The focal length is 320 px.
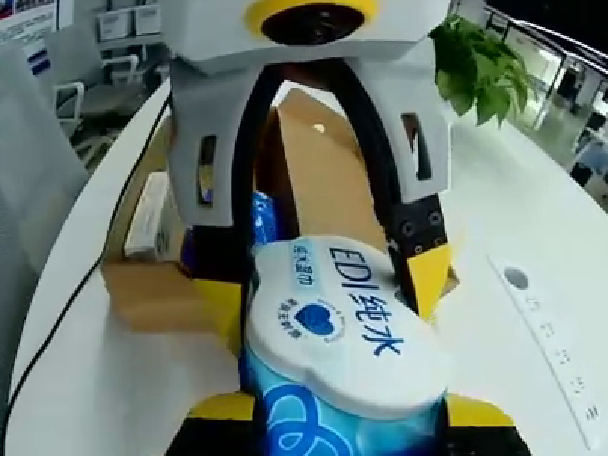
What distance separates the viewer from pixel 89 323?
24.5 centimetres

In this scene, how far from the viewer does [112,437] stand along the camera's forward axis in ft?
0.574

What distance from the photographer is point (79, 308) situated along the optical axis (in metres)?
0.254

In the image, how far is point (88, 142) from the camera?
1.780m

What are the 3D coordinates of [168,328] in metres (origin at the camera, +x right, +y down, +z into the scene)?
(-0.121, 0.085, 0.252)

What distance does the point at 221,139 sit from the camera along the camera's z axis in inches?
4.35

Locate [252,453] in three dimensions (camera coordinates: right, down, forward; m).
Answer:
(-0.015, 0.055, 0.064)

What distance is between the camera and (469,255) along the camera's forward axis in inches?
14.94

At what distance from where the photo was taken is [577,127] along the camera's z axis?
367.1cm

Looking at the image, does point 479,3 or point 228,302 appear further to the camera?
point 479,3

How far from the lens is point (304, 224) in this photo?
0.250 metres

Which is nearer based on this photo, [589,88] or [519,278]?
[519,278]

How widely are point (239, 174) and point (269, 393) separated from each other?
0.253 ft

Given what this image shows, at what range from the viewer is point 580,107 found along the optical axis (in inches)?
151.89

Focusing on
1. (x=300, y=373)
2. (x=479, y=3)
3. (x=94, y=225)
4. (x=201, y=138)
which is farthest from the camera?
(x=479, y=3)

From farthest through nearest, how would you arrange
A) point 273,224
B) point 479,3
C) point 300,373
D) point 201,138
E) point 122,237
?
point 479,3 > point 273,224 > point 122,237 > point 201,138 > point 300,373

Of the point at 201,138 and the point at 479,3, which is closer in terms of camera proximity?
the point at 201,138

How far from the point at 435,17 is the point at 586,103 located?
258.89 inches

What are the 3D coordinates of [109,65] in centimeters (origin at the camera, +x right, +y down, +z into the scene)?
(-142.2, -115.1, 174.3)

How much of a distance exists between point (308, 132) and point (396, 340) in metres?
0.371

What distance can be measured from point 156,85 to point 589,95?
6.535 metres

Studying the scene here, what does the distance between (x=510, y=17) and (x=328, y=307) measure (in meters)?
7.187

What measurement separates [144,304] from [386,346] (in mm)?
199
